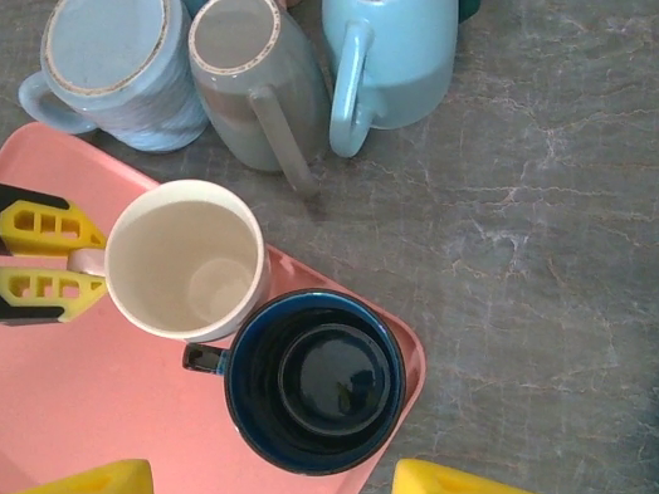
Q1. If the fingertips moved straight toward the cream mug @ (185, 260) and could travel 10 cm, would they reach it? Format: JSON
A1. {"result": false}

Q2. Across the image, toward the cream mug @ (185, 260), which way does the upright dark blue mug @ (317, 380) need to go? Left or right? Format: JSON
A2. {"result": "left"}

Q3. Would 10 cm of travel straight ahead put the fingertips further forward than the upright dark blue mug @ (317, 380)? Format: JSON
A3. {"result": false}

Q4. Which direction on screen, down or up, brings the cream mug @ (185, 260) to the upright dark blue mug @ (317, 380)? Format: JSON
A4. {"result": "down"}

